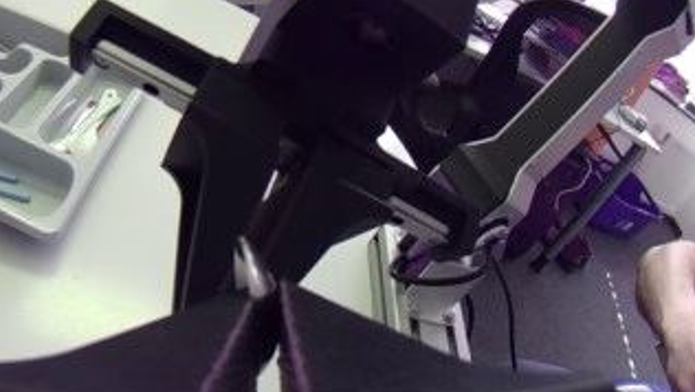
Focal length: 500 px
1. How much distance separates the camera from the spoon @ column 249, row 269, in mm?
106
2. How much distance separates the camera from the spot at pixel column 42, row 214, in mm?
375
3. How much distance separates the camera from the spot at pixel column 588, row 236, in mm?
2418
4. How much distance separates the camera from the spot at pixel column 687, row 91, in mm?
2680
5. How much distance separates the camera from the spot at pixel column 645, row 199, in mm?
2713
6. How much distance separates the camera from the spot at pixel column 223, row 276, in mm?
133
